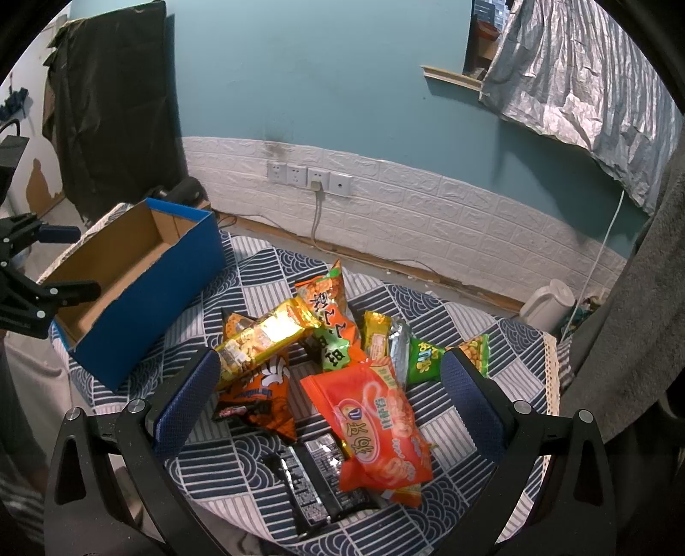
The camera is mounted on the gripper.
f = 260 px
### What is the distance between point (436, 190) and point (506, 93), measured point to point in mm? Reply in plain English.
Somewhere around 390 millimeters.

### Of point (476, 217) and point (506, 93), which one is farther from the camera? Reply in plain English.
Point (476, 217) is further.

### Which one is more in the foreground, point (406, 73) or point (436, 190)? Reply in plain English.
Point (406, 73) is the nearer one.

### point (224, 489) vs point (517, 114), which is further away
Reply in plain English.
Looks like point (517, 114).

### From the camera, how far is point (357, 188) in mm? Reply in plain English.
Roughly 860 millimeters.

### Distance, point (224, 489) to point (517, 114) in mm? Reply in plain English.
roughly 903 millimeters

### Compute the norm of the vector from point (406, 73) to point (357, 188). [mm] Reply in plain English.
Approximately 424 millimeters.

